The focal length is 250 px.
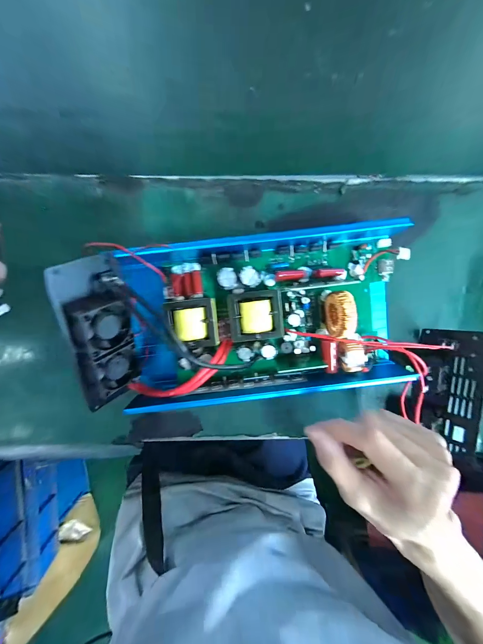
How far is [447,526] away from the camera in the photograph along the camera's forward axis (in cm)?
20.3

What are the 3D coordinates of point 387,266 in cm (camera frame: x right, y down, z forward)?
(14.1, -5.4, 24.0)

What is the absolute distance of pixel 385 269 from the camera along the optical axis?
24.1 centimetres

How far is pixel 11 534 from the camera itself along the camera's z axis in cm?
62.8

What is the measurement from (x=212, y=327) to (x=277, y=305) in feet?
0.202

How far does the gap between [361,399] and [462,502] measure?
1.192 ft

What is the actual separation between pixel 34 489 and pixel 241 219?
924 mm

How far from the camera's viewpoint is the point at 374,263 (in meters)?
0.245

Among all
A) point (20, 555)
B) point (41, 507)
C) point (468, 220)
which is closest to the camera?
point (468, 220)

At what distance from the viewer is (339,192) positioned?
0.256 metres

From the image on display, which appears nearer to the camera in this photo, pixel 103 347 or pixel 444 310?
pixel 103 347

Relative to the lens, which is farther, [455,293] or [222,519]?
[222,519]

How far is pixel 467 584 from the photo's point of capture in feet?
0.688

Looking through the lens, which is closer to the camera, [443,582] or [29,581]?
[443,582]

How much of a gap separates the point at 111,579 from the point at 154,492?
0.112 meters

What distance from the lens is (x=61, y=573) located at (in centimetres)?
89.0

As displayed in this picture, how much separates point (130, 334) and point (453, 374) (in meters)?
0.316

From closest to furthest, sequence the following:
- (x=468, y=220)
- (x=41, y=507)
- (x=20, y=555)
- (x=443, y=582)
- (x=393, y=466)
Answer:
(x=393, y=466) → (x=443, y=582) → (x=468, y=220) → (x=20, y=555) → (x=41, y=507)

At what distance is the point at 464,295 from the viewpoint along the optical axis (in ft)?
0.885

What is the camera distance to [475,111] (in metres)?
0.605

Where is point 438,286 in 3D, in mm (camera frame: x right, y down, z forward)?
(218, -39, 274)

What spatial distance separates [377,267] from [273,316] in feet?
0.386

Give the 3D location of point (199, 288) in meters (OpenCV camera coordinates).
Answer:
(-0.039, -0.031, 0.229)
